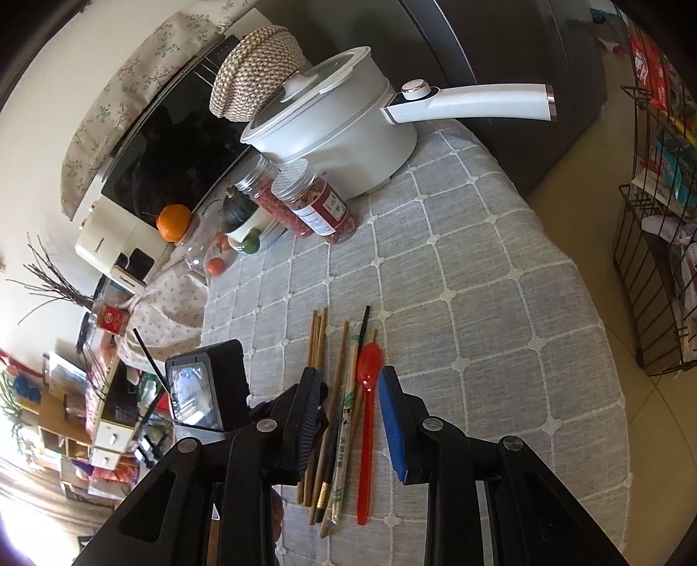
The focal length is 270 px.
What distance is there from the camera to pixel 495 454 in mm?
65

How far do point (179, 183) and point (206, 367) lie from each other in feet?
1.73

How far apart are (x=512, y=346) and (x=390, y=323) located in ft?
0.41

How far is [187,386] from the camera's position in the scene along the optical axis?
160mm

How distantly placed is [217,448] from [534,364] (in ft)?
0.73

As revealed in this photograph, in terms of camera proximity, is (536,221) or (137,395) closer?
(536,221)

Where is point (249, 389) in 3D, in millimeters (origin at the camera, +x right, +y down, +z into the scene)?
(-145, 119, 355)

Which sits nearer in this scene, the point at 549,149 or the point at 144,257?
the point at 549,149

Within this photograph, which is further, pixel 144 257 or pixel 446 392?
pixel 144 257

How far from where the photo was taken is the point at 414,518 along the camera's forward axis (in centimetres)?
17.5

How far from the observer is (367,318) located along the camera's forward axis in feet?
0.96

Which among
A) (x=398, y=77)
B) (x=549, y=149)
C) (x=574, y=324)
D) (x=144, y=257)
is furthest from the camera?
(x=144, y=257)

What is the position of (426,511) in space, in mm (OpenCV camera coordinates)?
(65, 176, 174)

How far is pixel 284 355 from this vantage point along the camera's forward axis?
1.123ft

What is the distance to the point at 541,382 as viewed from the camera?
0.556 ft

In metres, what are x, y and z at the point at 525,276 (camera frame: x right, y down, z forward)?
(0.161, -0.028, 0.210)

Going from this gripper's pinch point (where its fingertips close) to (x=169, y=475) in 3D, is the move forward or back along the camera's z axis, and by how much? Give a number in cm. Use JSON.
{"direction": "back", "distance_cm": 7.6}

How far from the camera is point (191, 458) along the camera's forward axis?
6.1cm

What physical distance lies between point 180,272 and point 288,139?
494 mm

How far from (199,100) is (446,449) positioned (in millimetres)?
640

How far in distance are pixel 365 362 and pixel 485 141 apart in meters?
0.44

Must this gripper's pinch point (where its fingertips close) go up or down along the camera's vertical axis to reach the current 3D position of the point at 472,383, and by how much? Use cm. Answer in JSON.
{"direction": "down", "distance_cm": 2.9}

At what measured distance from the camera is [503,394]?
18.5cm

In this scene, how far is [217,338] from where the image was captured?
0.45 metres

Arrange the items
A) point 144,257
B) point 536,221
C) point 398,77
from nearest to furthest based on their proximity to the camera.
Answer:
point 536,221 < point 398,77 < point 144,257

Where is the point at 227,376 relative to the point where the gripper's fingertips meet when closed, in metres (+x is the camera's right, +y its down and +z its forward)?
(-0.079, 0.008, 0.024)

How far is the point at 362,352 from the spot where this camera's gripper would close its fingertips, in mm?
145
